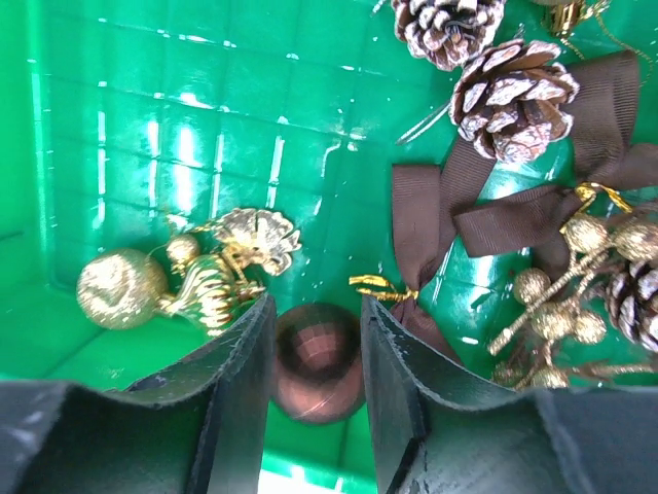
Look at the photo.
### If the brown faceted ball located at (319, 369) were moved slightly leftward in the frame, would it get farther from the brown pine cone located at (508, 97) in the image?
yes

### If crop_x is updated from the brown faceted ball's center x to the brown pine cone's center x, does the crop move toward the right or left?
right

